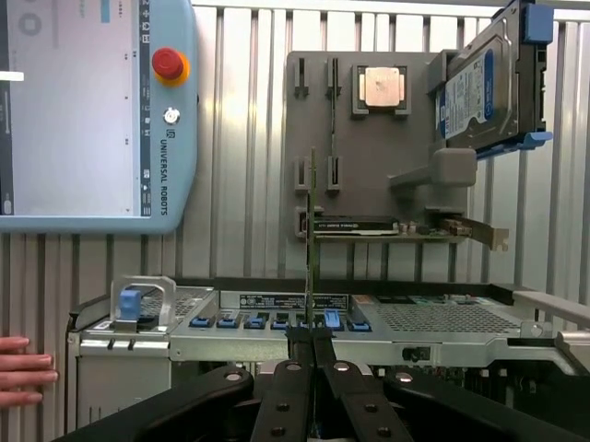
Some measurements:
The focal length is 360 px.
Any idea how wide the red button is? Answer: Around 2.9 cm
